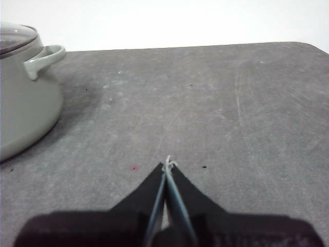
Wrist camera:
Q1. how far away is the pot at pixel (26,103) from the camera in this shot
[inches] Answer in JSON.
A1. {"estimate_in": 11.6}

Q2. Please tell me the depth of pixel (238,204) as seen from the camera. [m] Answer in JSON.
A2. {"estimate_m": 0.246}

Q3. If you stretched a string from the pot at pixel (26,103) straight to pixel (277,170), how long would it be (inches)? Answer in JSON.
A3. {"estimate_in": 12.7}

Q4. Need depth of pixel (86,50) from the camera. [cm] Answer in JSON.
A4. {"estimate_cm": 72.3}

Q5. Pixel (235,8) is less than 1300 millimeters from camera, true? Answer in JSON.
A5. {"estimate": true}

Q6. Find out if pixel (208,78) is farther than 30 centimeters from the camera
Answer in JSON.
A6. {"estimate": true}

